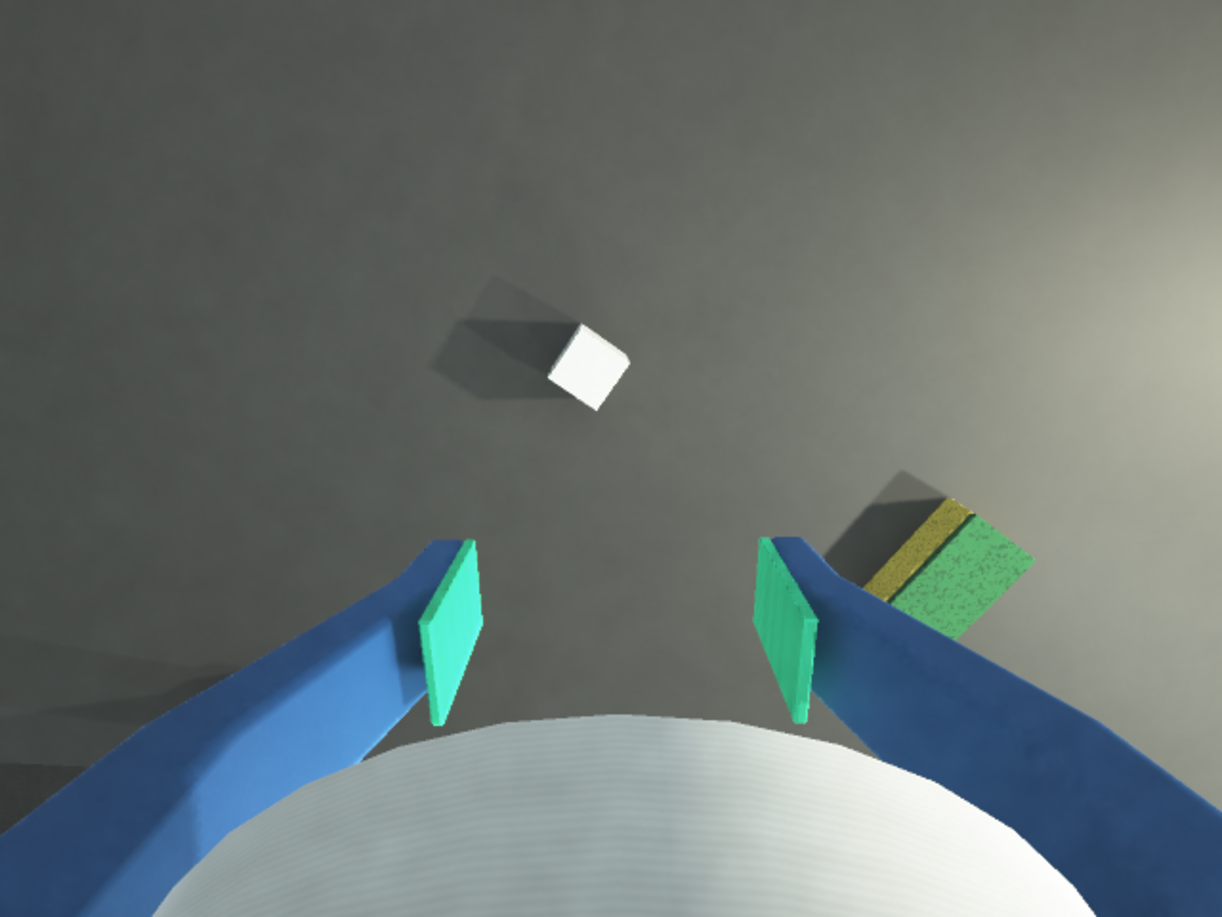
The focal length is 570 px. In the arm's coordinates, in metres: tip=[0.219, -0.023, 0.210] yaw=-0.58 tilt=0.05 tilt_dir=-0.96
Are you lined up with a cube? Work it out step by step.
Cube: pixel (589, 367)
Where the gripper would land: (596, 370)
Error right in the image ≈ -0.005 m
Error up in the image ≈ 0.002 m
Image right, in the arm's axes = (cos(yaw), sin(yaw)) = (cos(-0.58), sin(-0.58)) = (0.836, -0.548)
Image up, in the arm's axes = (-sin(yaw), cos(yaw)) = (0.548, 0.836)
Move = error right × image right + error up × image up = -0.005 × (0.836, -0.548) + 0.002 × (0.548, 0.836) = (-0.003, 0.004) m
New position = tip + move = (0.219, -0.023) + (-0.003, 0.004) = (0.216, -0.019) m
Distance to move = √((-0.003)² + 0.004²) = 0.005 m
Lined up (within 0.02 m)? 0.005 < 0.02, so yes
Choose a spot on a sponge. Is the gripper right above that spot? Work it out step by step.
Sponge: pixel (949, 570)
Where the gripper would land: (596, 370)
Error right in the image ≈ 0.282 m
Error up in the image ≈ -0.167 m
Image right, in the arm's axes = (cos(yaw), sin(yaw)) = (cos(-0.58), sin(-0.58)) = (0.836, -0.548)
Image up, in the arm's axes = (-sin(yaw), cos(yaw)) = (0.548, 0.836)
Move = error right × image right + error up × image up = 0.282 × (0.836, -0.548) + (-0.167) × (0.548, 0.836) = (0.144, -0.294) m
New position = tip + move = (0.219, -0.023) + (0.144, -0.294) = (0.363, -0.317) m
Distance to move = √(0.144² + (-0.294)²) = 0.327 m
Lined up (within 0.02 m)? 0.327 ≥ 0.02, so no
